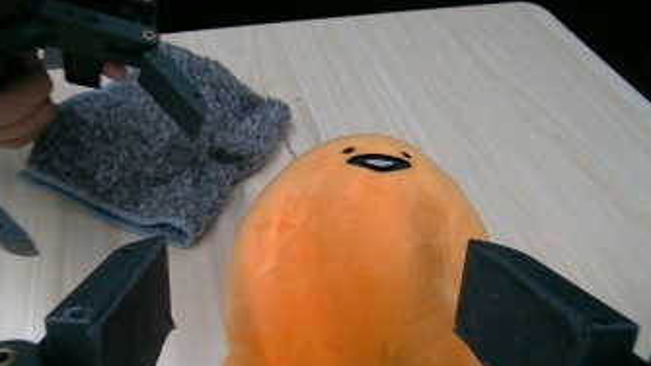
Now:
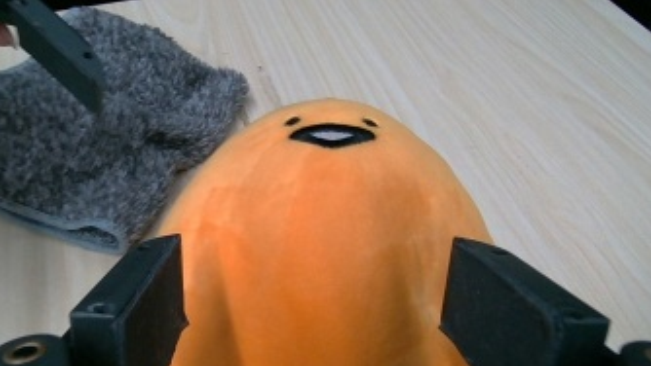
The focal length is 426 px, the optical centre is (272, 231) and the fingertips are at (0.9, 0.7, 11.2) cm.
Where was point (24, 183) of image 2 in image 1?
[110, 185]
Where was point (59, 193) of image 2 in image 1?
[136, 194]
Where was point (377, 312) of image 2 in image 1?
[413, 286]
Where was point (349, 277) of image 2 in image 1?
[395, 261]
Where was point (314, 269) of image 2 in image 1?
[371, 255]
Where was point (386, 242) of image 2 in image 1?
[419, 240]
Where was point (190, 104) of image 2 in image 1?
[243, 126]
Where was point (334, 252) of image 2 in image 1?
[384, 244]
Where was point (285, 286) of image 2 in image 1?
[350, 265]
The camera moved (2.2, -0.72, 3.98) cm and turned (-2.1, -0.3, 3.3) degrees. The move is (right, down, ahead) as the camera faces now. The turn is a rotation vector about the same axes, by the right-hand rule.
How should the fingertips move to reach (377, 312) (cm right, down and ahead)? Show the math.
Same point in image 1: (413, 286)
Lens distortion: small
Without the rotation = (413, 286) rotated by (2.1, 0.3, -3.3) degrees = (417, 262)
Shift in y = 262 - 312 = -50 px
Pixels from centre = 262 - 231 = 31 px
Depth = (focal length * move down - pixels from centre * move ahead) / shift = (426 * (-0.72) - 31 * 3.98) / (-50) = (-306.72 - 123.38) / (-50) = -430.1 / (-50) = 8.6 cm
Right of the camera = (x - centre x) * depth / focal length = (377 - 272) * 8.6 / 426 = 2.1 cm
Down from the camera = (y - centre y) * depth / focal length = (312 - 231) * 8.6 / 426 = 1.6 cm
Offset = (right, down, depth) - fingertips = (2.1, 1.6, 8.6) - (0.9, 0.7, 11.2) = (1.2, 0.9, -2.6) cm
Would closing now pinch that exact spot? maybe
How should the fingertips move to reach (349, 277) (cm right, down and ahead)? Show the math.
Same point in image 1: (395, 261)
Lens distortion: small
Without the rotation = (395, 261) rotated by (2.1, 0.3, -3.3) degrees = (398, 238)
Shift in x = 398 - 349 = 49 px
Pixels from centre = 398 - 272 = 126 px
Depth = (focal length * move right - pixels from centre * move ahead) / shift = (426 * 2.2 - 126 * 3.98) / 49 = (937.2 - 501.48) / 49 = 435.72 / 49 = 8.9 cm
Right of the camera = (x - centre x) * depth / focal length = (349 - 272) * 8.9 / 426 = 1.6 cm
Down from the camera = (y - centre y) * depth / focal length = (277 - 231) * 8.9 / 426 = 1.0 cm
Offset = (right, down, depth) - fingertips = (1.6, 1.0, 8.9) - (0.9, 0.7, 11.2) = (0.7, 0.3, -2.3) cm
Would closing now pinch that exact spot? yes
